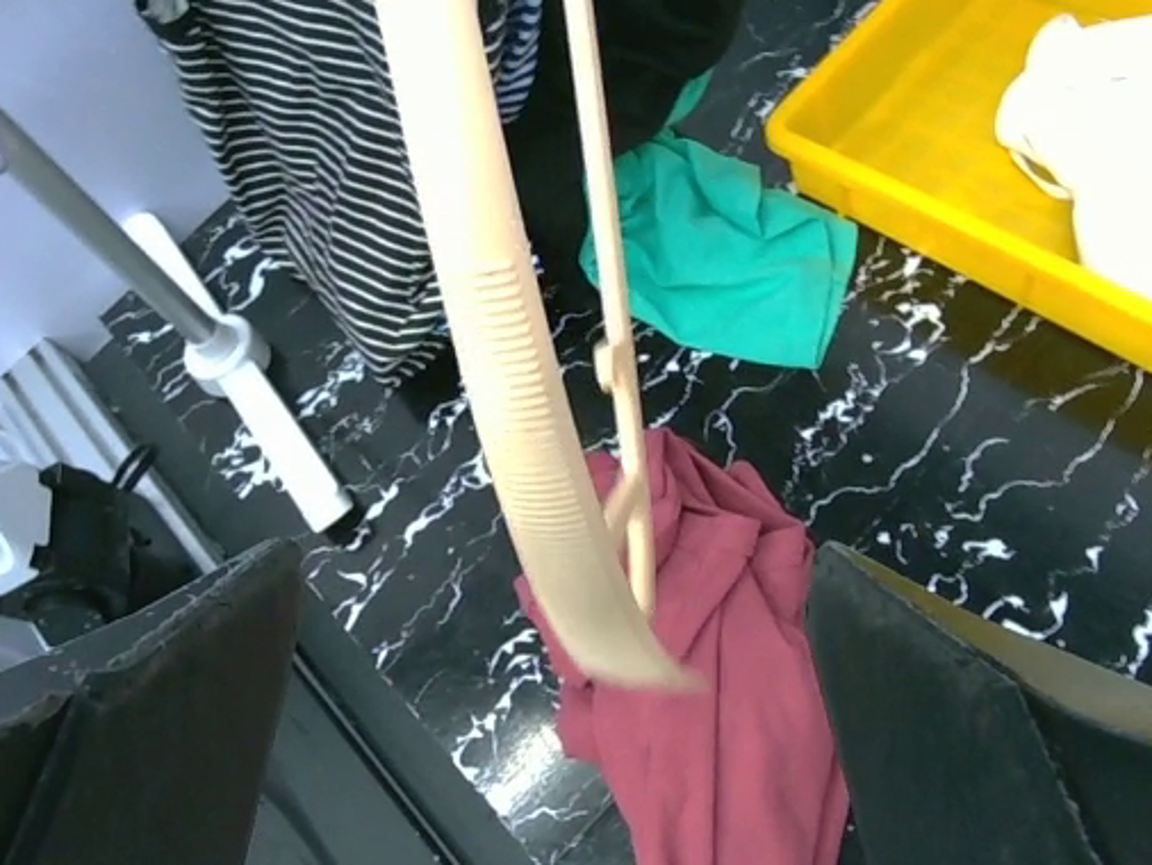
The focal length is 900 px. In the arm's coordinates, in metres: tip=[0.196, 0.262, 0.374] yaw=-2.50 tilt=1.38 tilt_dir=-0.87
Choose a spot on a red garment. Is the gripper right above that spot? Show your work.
Red garment: pixel (725, 779)
Spot straight below the gripper: (544, 562)
Error right in the picture ~ -0.010 m (as if seen from straight overhead; perspective puts the point's pixel right of the landing spot)
Error up in the picture ~ 0.008 m (as if seen from straight overhead; perspective puts the point's pixel below the landing spot)
Picture right, in the arm's axes = (cos(yaw), sin(yaw)) = (cos(-2.50), sin(-2.50)) = (-0.801, -0.598)
Picture up, in the arm's axes = (-sin(yaw), cos(yaw)) = (0.598, -0.801)
Move = error right * picture right + error up * picture up = -0.010 * (-0.801, -0.598) + 0.008 * (0.598, -0.801) = (0.013, 0.000) m
Goal = tip + move = (0.196, 0.262) + (0.013, 0.000) = (0.209, 0.262) m
Distance to move = sqrt(0.013**2 + 0.000**2) = 0.013 m
Lined up (within 0.02 m)? 0.013 < 0.02, so yes
